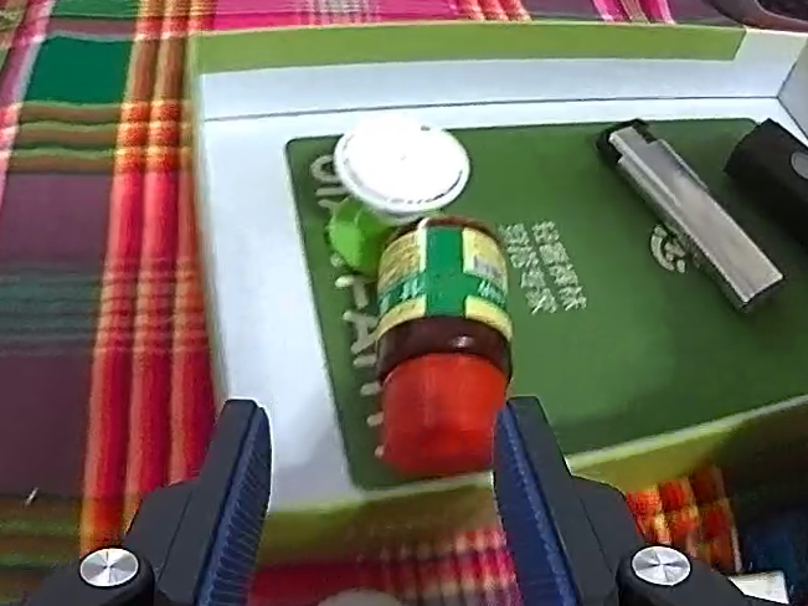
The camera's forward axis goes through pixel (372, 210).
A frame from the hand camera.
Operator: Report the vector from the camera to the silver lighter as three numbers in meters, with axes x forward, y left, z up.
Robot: (0.225, -0.101, 0.003)
